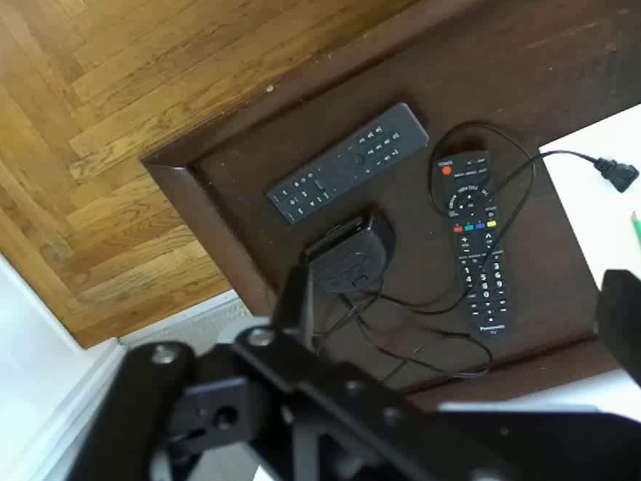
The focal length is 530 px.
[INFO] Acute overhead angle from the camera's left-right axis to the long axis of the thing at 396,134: 38°
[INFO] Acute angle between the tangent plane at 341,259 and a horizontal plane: 1°
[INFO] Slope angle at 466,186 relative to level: 2°
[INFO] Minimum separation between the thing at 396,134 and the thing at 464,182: 23 mm
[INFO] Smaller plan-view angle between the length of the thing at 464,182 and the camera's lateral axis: 73°
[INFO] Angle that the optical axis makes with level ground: 59°
